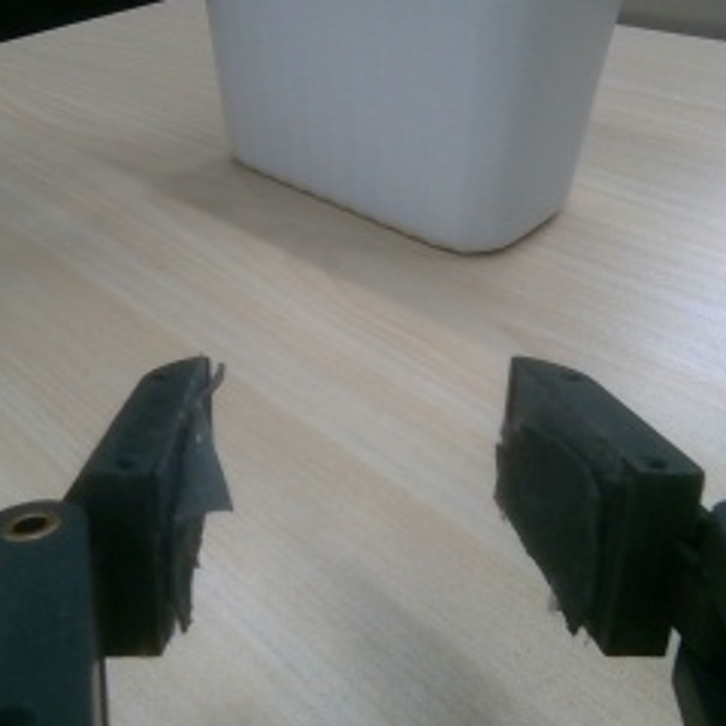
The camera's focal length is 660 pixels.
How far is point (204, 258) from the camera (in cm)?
23.5
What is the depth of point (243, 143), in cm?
27.5
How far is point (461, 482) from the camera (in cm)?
15.5
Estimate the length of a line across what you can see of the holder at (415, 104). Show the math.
True size ≈ 13.8 cm
Edge pixels: (228, 127), (585, 127)
Apparent size = 585 - 228 = 357 px
